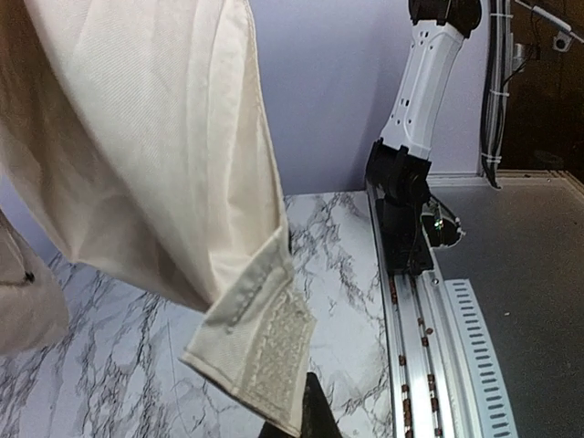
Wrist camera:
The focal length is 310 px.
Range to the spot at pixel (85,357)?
34.2 cm

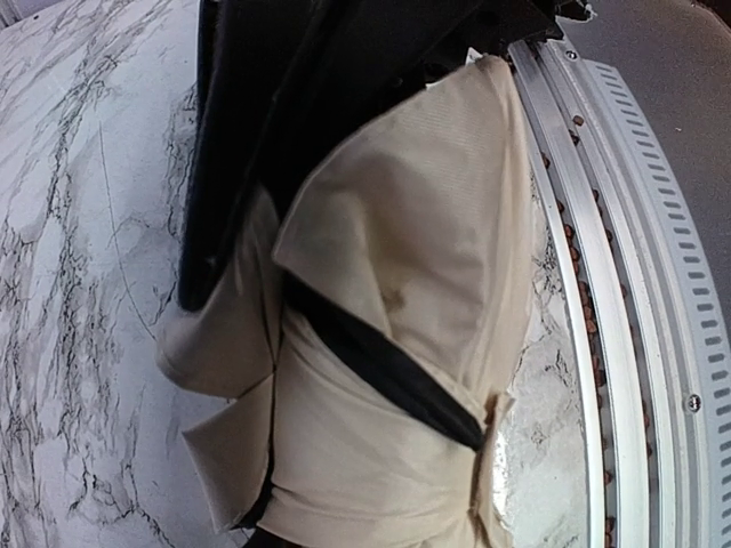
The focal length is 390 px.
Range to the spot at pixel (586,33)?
27.9 cm

